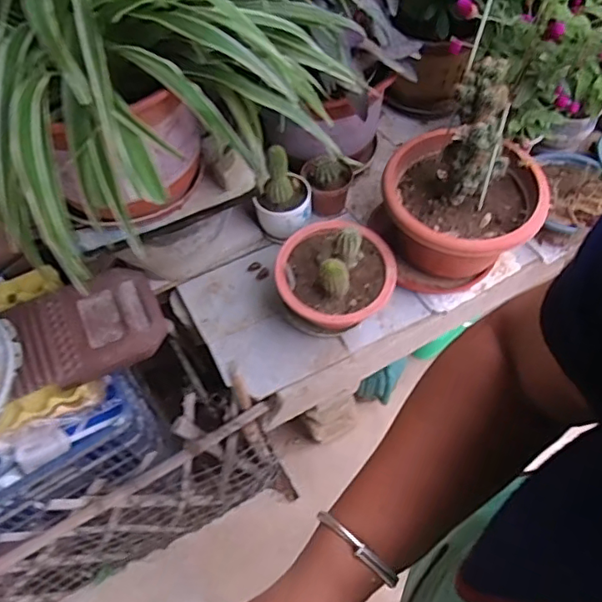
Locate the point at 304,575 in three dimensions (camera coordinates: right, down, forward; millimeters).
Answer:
(2, 150, 299)

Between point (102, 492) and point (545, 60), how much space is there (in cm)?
107.7

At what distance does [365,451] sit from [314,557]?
103.5 cm

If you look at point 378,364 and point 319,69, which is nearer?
point 319,69

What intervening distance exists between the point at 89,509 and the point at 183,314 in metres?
0.375

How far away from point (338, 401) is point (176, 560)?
494mm

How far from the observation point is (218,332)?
1008 millimetres

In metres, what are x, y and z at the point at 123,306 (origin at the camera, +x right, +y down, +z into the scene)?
(-0.313, 0.010, 0.969)

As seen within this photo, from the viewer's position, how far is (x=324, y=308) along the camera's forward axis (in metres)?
0.913

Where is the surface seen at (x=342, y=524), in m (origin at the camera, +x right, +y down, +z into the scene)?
(0.023, 0.127, 0.311)

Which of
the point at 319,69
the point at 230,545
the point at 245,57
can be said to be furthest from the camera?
the point at 230,545

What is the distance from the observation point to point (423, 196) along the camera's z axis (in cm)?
98.4

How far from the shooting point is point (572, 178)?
1158mm

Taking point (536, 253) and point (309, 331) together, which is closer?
point (309, 331)

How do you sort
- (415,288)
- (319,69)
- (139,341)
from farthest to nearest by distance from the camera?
(415,288) > (139,341) > (319,69)

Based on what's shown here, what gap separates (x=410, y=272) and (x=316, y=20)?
47.8 centimetres

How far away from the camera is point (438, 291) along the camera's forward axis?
3.390ft

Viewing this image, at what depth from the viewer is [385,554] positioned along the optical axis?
0.305 meters

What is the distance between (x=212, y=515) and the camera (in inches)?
47.82

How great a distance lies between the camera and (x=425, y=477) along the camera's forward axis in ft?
1.042

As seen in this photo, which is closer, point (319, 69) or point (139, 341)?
point (319, 69)

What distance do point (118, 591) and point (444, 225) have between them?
1.008 metres

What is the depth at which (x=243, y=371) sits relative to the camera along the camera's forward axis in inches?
37.92
